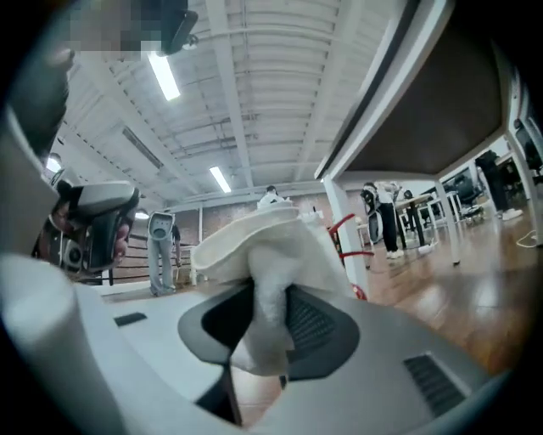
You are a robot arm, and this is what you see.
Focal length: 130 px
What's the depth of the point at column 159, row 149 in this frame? Around 2.09 m
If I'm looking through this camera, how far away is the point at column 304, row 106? Around 2.01 m
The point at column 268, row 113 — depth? Around 2.11 m
